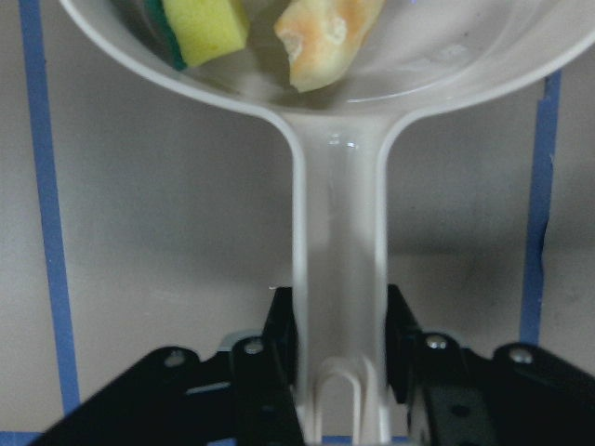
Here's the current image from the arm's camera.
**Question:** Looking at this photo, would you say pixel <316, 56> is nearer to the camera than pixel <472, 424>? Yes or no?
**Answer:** No.

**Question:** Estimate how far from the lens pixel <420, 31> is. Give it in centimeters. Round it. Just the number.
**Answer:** 18

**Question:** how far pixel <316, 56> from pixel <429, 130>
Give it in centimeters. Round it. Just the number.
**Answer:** 7

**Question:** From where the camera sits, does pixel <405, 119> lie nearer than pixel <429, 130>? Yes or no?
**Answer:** Yes.

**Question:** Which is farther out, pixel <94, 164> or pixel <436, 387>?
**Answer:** pixel <94, 164>

